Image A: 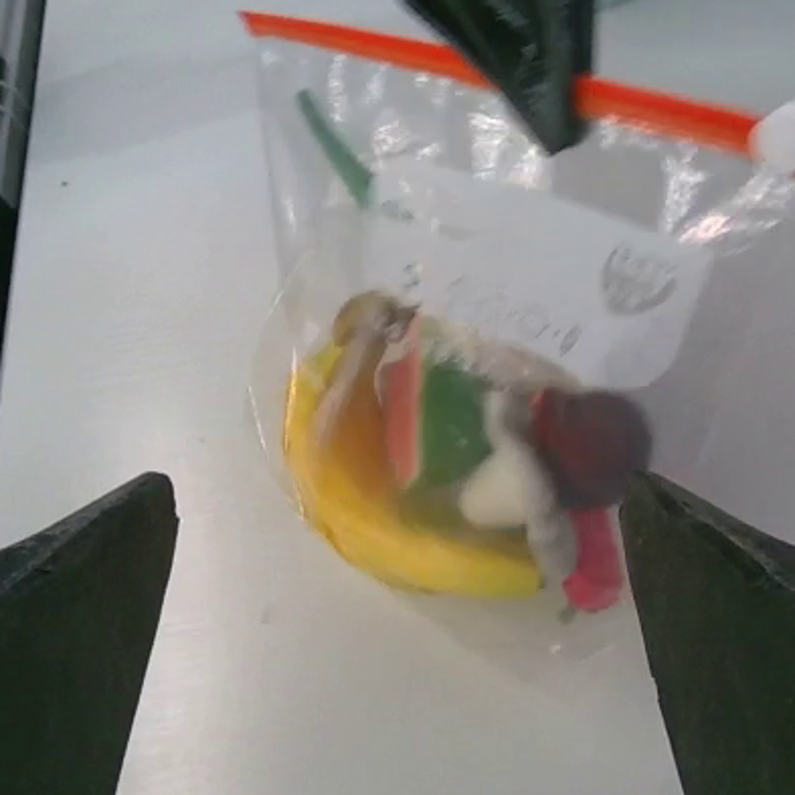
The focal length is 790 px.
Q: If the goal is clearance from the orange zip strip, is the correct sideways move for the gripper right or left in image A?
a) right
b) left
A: b
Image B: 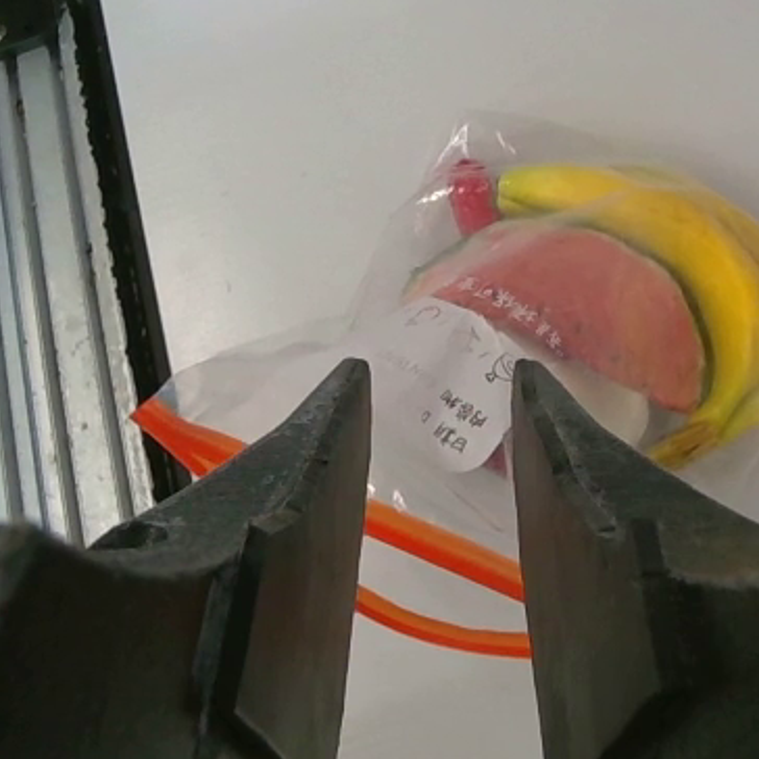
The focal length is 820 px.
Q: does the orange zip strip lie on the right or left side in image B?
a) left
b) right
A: a
